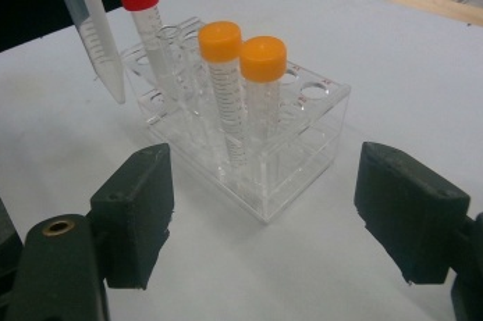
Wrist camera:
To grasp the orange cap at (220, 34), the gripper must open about 1.9 centimeters.
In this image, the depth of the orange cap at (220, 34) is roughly 14.0 centimeters.
